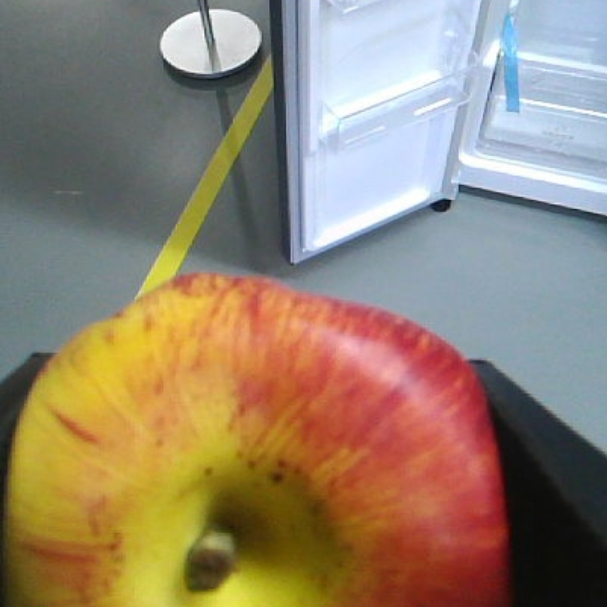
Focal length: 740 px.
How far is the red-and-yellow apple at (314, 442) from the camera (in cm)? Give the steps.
Actual size ≈ 5.8 cm
Edge pixels: (14, 442), (494, 442)
Apparent size = 494 - 14 = 480 px
Depth = focal length × actual size / apparent size = 740 × 5.8 / 480 = 8.9 cm
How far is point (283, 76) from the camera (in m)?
1.129
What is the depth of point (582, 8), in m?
1.637
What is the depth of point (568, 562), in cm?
7.7
